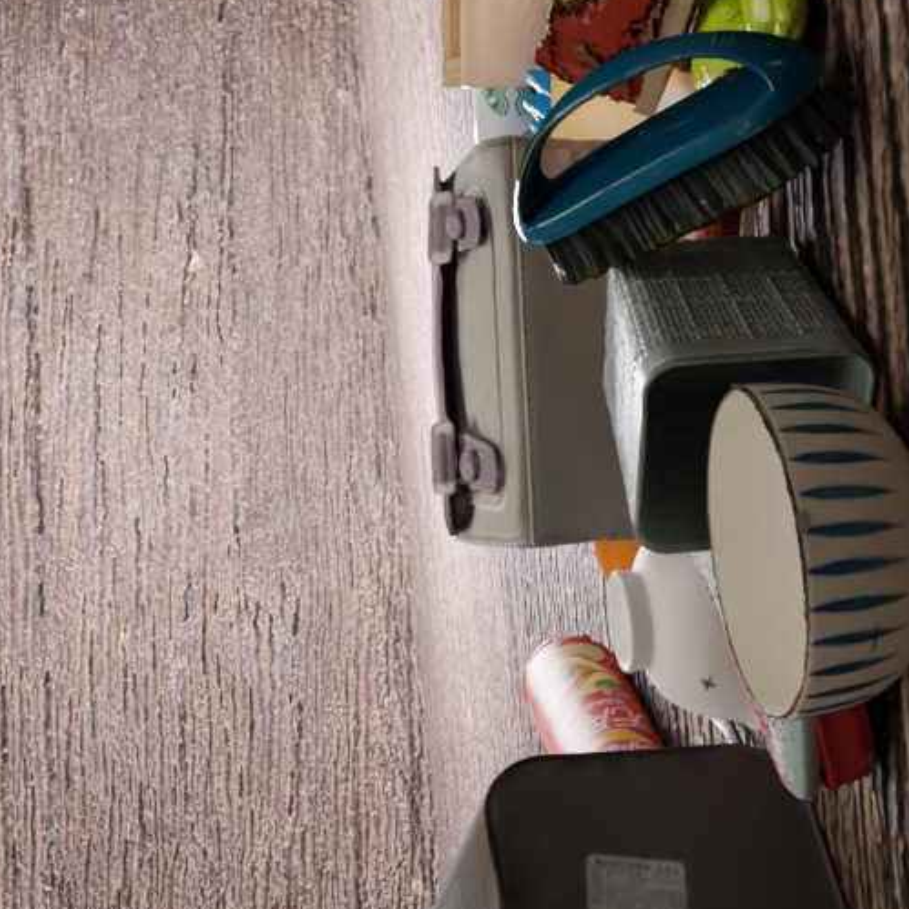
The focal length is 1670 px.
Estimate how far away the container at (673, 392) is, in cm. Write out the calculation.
Edge pixels: (701, 240), (701, 551)
Real span parallel to the image plane: about 12.6 cm
Apparent span = 551 - 240 = 311 px
Depth = focal length * real span / apparent span = 1670 * 12.6 / 311 = 67.7 cm
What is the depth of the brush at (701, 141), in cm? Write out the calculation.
Edge pixels: (515, 211), (820, 65)
Real span parallel to the image plane: about 13.1 cm
Apparent span = sqrt((820 - 515)^2 + (211 - 65)^2) = 338 px
Depth = focal length * real span / apparent span = 1670 * 13.1 / 338 = 64.7 cm
